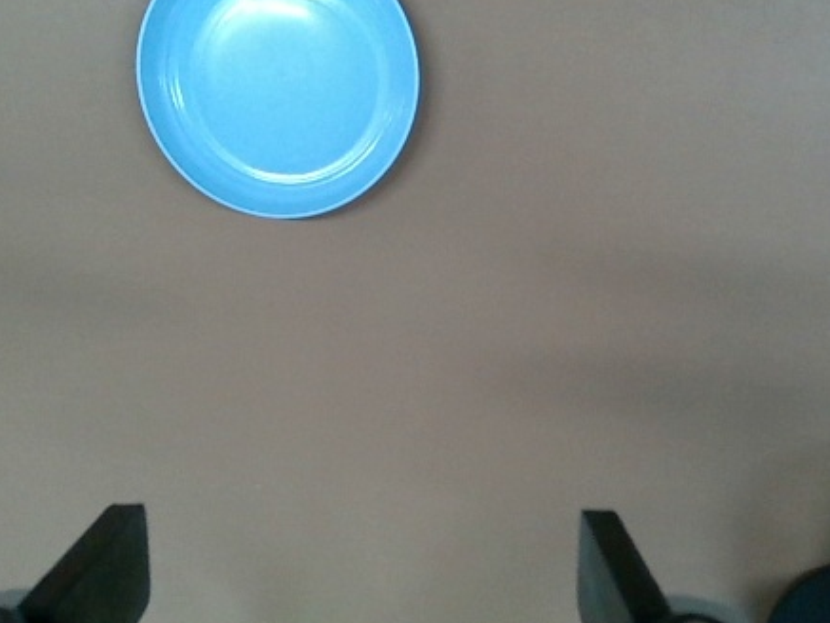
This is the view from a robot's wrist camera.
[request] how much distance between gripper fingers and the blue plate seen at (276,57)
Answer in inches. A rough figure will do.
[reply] 17
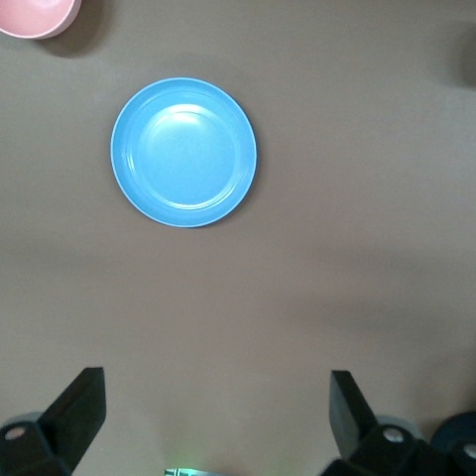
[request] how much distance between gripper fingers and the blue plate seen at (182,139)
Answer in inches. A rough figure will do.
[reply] 17
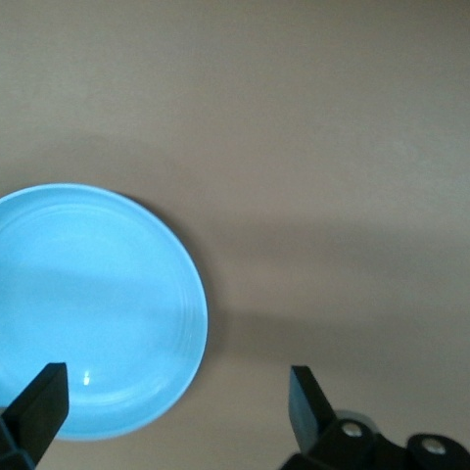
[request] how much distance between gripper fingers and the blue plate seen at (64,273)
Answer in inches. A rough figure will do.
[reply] 6
